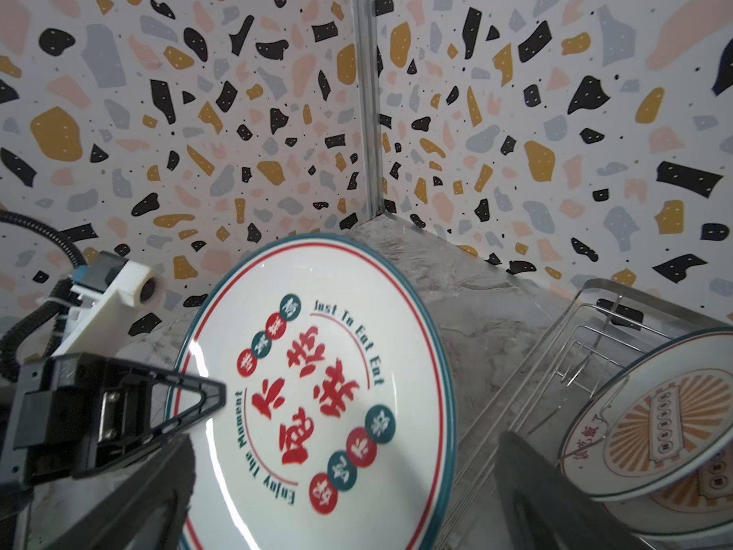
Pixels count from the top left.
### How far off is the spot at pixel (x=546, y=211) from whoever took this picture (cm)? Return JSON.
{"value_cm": 50.6}

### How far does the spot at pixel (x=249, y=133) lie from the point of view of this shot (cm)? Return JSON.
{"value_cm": 56.6}

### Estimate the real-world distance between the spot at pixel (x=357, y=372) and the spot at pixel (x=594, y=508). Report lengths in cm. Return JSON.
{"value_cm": 13.0}

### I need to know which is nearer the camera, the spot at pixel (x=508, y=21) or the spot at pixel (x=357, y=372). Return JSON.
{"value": "spot at pixel (x=357, y=372)"}

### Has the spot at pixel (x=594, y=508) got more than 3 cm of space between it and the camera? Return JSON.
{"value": true}

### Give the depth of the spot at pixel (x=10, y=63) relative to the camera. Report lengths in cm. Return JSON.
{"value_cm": 35.6}

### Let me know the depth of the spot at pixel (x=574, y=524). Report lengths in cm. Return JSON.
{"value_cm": 6.7}

